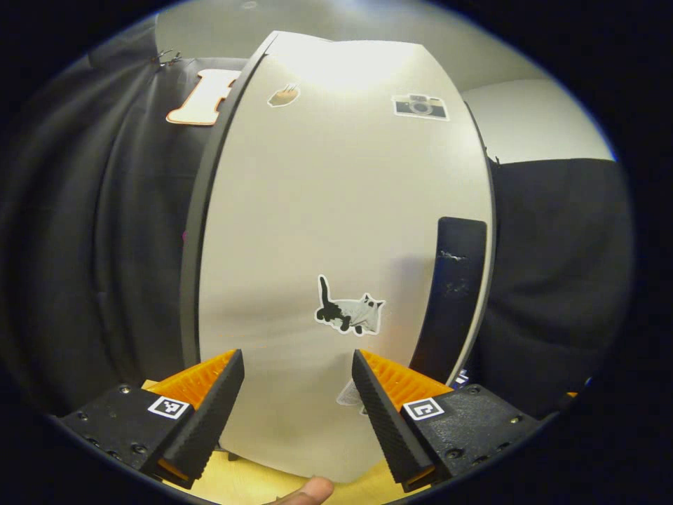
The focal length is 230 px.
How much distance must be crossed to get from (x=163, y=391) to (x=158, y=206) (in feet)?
1.920

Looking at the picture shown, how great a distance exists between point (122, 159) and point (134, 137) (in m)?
0.091

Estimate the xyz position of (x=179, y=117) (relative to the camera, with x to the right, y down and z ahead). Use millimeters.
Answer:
(-438, -468, 421)

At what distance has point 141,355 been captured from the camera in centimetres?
41.6

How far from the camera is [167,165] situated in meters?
0.439

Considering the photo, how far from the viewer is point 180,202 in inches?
18.60

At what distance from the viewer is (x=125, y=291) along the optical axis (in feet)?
1.305

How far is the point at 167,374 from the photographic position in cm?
46.5

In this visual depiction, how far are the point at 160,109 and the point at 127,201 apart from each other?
0.357 metres

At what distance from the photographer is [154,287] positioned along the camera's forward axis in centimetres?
44.9

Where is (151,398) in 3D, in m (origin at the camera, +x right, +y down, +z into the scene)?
(-0.071, 0.068, 0.047)

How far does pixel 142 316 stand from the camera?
0.428 metres

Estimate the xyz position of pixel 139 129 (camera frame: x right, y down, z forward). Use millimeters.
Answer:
(-556, -434, 366)

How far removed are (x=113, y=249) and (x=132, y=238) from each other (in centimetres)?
6.9

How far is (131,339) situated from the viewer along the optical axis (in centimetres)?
39.9

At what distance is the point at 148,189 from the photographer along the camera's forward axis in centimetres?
42.1

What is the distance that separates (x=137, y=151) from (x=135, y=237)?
0.292m

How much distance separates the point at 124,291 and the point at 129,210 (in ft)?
0.851
